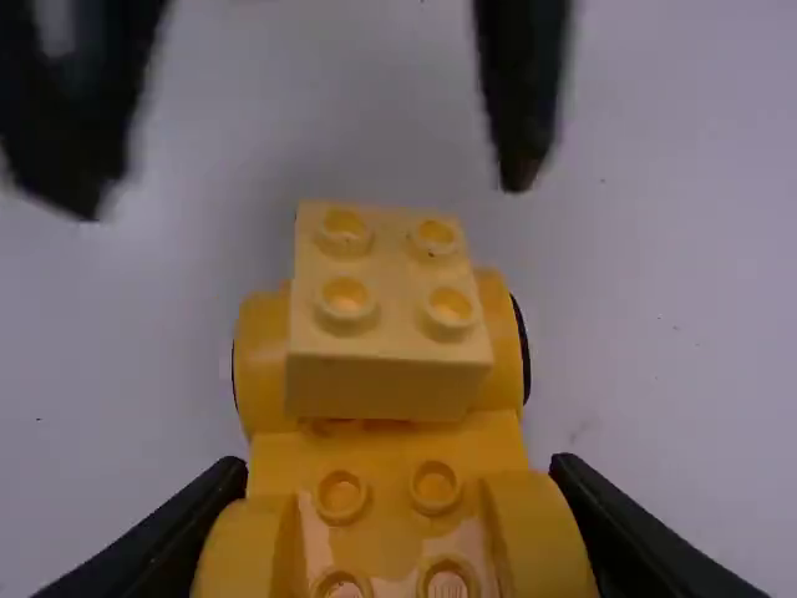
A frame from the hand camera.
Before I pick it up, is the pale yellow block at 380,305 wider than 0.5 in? Yes
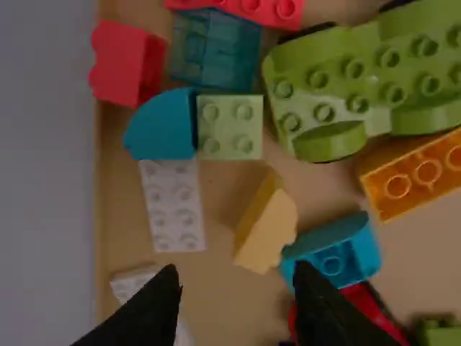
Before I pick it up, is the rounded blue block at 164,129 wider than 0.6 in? Yes
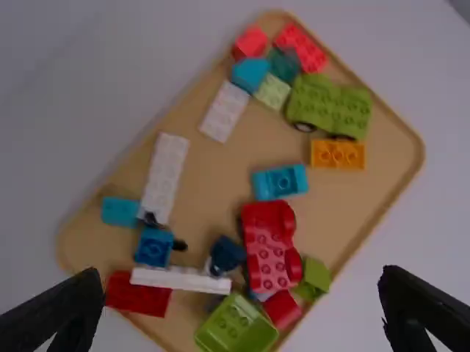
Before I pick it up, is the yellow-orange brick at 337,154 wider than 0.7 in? Yes
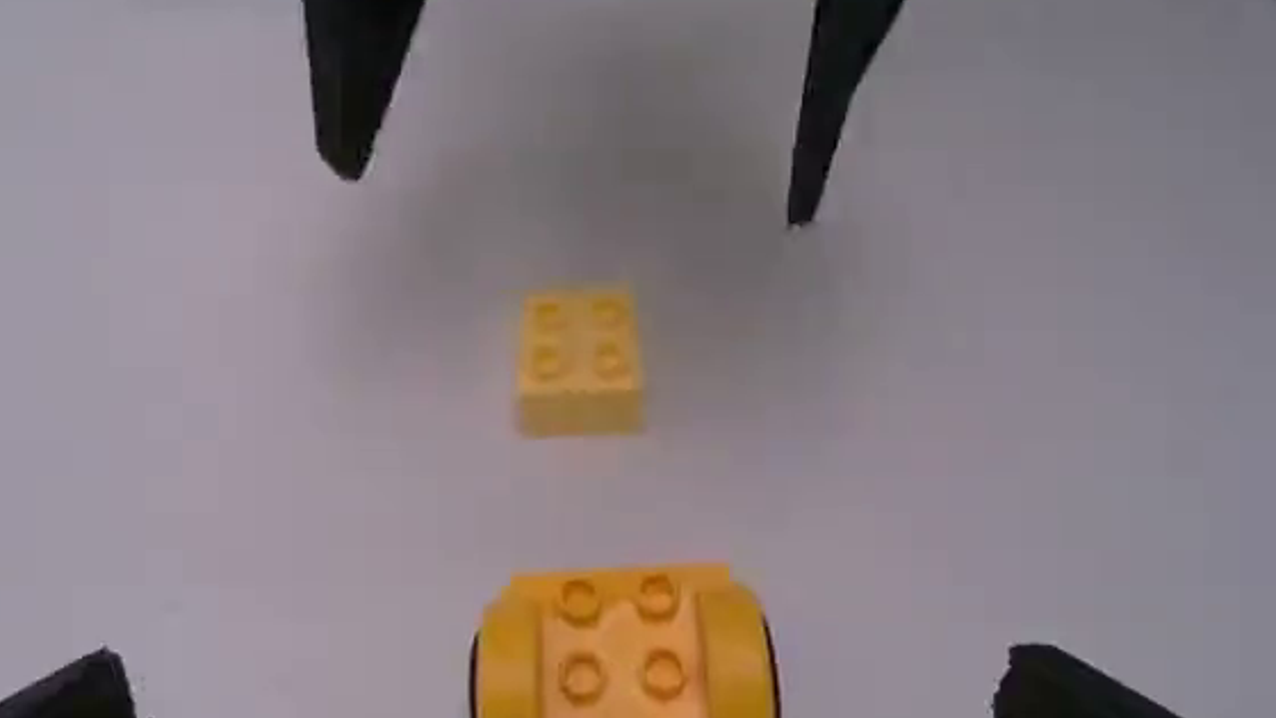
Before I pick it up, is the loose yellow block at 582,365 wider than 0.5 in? Yes
